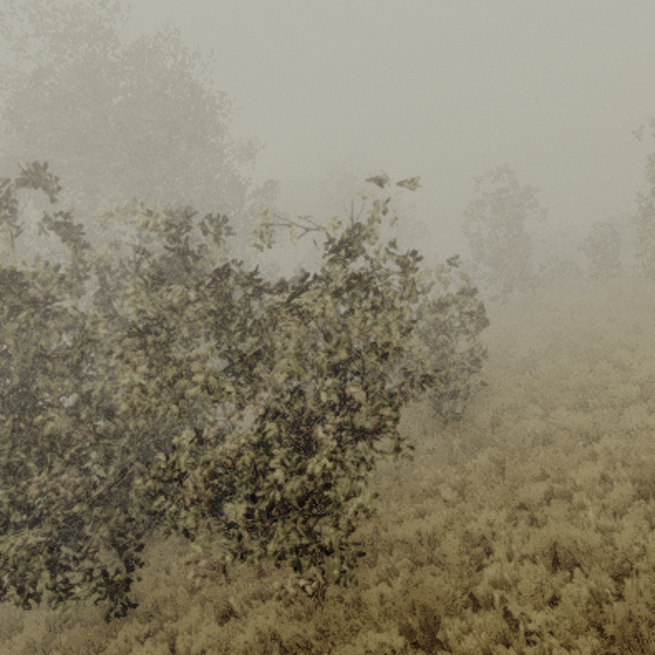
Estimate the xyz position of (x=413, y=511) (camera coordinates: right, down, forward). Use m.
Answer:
(1.52, 3.22, 9.44)

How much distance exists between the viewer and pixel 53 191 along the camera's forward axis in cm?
869

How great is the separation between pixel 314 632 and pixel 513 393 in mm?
8564

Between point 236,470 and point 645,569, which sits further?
point 236,470

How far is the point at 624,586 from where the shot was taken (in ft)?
21.1

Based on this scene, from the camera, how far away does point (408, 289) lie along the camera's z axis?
7.38 meters

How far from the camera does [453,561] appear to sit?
7.44 metres

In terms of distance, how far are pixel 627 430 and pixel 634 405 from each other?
1.08 meters

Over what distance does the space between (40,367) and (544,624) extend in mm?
7708

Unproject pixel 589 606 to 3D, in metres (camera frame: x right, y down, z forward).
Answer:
(2.83, 3.00, 5.83)

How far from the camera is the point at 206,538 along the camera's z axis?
7.48m

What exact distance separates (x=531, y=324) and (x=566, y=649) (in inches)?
711

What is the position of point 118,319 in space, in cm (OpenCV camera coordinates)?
(-441, -19, 1121)

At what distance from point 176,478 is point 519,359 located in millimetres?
12587

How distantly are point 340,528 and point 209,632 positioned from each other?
2759 millimetres

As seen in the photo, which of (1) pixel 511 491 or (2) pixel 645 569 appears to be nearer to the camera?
(2) pixel 645 569

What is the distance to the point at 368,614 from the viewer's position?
6909 mm

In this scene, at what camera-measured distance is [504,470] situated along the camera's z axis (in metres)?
10.2

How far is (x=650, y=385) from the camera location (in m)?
11.2

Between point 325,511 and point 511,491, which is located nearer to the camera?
point 325,511

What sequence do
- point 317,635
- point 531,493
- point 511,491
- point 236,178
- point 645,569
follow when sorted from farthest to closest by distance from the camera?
1. point 236,178
2. point 511,491
3. point 531,493
4. point 317,635
5. point 645,569

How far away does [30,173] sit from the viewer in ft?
28.2

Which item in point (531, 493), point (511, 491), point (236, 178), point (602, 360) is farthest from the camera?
point (236, 178)
